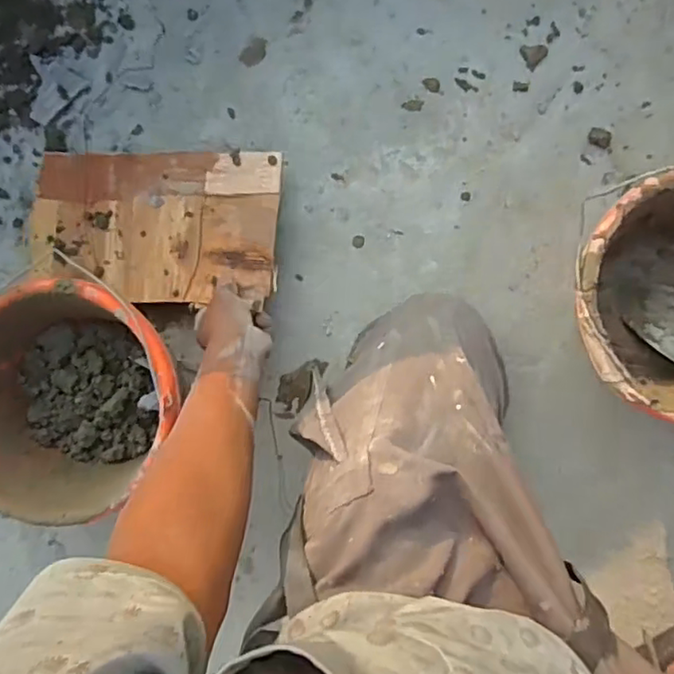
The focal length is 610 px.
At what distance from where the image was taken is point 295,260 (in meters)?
0.761

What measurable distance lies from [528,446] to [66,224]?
627 mm

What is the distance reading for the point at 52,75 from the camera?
0.759 metres

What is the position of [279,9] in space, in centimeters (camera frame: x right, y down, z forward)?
(-7.0, -40.9, 75.6)

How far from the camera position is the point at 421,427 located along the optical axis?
0.535 m

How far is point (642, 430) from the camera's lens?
28.59 inches

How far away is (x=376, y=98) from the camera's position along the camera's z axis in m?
0.747

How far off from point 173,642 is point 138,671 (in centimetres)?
1.9

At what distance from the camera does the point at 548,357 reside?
724 millimetres

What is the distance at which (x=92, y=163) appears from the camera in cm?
75.9

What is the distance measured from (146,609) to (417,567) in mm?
246

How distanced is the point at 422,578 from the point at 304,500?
0.134 meters

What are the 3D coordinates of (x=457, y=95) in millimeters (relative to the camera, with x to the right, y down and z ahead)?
(150, -299, 744)

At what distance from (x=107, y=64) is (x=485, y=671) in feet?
2.541

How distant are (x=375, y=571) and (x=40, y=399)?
1.472 ft

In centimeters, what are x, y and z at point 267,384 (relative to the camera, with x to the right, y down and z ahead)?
(-8.4, 5.8, 75.5)

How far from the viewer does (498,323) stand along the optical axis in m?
0.740

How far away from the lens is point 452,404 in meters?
0.566
